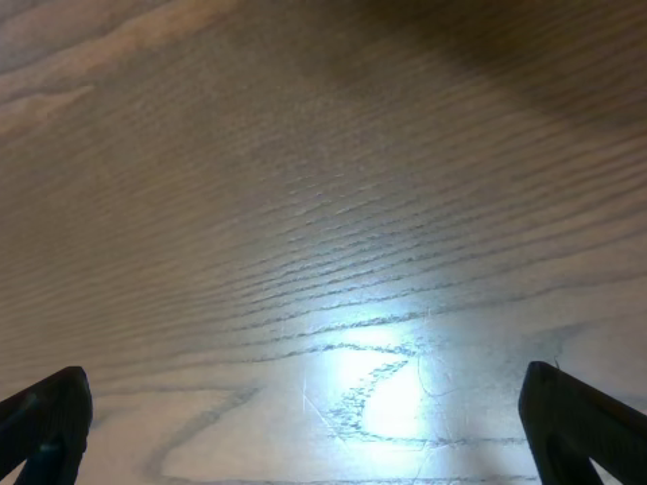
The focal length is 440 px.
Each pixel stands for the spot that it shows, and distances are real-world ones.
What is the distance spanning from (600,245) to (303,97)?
14.1cm

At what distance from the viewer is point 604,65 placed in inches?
6.68

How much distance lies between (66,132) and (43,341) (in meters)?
0.137

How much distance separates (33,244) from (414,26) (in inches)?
9.62

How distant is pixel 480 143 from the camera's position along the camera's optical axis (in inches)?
7.32

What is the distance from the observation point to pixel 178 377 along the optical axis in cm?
25.3

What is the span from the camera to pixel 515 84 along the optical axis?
17.8 cm

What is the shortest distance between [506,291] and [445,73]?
0.321 ft

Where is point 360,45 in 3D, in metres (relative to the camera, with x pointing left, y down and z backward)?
(-0.016, -0.085, -0.188)

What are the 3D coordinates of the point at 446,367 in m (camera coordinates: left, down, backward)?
(-0.059, 0.060, -0.213)

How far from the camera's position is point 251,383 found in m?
0.241

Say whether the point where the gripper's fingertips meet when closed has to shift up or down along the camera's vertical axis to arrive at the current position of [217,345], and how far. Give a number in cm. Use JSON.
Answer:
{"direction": "down", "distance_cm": 2.3}

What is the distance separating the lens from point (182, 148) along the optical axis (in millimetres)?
218

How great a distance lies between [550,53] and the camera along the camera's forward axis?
173 mm

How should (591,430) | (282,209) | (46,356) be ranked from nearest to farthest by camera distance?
(591,430), (282,209), (46,356)

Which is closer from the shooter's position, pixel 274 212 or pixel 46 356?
pixel 274 212

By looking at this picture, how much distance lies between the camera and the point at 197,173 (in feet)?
0.720

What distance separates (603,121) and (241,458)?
24.9cm

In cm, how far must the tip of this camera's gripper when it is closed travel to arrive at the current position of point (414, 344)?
12.9

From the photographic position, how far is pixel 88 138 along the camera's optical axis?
230 mm

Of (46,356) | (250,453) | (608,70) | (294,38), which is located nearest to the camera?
(608,70)

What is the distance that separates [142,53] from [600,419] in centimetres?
22.9

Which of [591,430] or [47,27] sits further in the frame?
[47,27]

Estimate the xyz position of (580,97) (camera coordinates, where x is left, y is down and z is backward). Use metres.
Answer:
(-0.100, -0.056, -0.174)

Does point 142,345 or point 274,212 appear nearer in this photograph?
point 274,212

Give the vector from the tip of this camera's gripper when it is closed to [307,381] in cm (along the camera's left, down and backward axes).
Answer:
(0.4, 4.0, -13.8)

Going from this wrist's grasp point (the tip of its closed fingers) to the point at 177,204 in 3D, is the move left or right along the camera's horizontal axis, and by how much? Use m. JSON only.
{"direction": "left", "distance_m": 0.072}
